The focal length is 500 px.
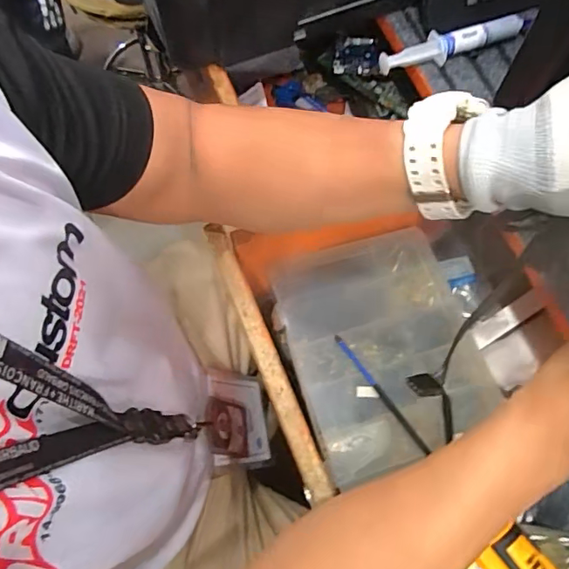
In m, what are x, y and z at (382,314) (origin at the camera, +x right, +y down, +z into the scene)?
(0.102, 0.031, 0.519)

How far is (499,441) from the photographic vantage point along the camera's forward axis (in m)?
0.306

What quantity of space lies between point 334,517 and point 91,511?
15.0 centimetres

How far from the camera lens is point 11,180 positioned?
0.799 ft

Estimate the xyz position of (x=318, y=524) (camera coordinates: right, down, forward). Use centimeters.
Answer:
(2.2, 15.5, 32.4)

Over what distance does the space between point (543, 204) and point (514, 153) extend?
0.031 meters

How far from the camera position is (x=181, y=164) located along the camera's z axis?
364 millimetres

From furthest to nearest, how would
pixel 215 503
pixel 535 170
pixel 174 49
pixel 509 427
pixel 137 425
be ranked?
pixel 215 503 > pixel 174 49 > pixel 137 425 > pixel 509 427 > pixel 535 170

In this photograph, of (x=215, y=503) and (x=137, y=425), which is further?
(x=215, y=503)

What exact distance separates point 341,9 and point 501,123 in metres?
0.306

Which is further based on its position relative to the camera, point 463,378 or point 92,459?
point 463,378

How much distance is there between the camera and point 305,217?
37.0 cm

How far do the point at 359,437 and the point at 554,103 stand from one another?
332mm

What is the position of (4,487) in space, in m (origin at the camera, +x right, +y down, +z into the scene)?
(-0.134, 0.097, 0.241)

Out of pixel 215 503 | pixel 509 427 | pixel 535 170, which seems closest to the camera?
pixel 535 170

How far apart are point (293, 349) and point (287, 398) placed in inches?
4.26

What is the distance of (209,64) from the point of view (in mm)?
503

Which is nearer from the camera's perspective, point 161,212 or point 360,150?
point 360,150

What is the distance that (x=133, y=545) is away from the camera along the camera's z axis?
0.328m

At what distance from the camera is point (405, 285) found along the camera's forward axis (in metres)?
0.558

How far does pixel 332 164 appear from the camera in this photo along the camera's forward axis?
0.330 m

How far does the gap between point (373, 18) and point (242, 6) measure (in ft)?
0.513

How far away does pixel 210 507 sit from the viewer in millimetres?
538
